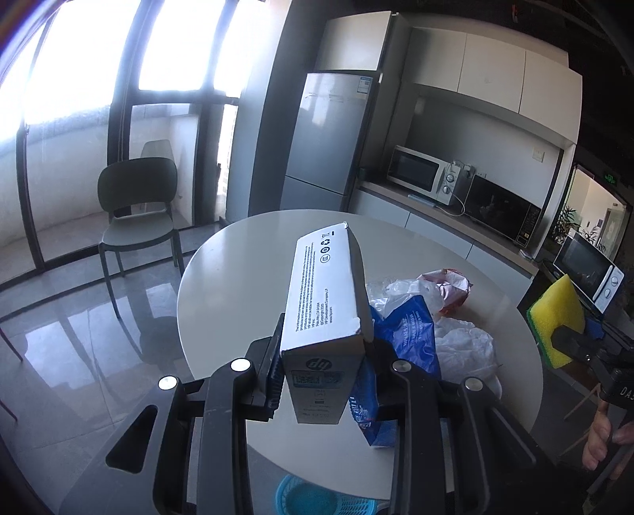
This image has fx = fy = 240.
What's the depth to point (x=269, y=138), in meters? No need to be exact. 1.56 meters.
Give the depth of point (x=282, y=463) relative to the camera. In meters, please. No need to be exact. 0.16 meters.
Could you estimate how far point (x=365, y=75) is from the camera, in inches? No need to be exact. 44 inches.
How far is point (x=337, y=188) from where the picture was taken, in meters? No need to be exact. 1.45 meters.
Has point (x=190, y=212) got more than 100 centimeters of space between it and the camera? Yes.
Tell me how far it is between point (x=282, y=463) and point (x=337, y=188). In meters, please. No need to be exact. 1.44 meters.
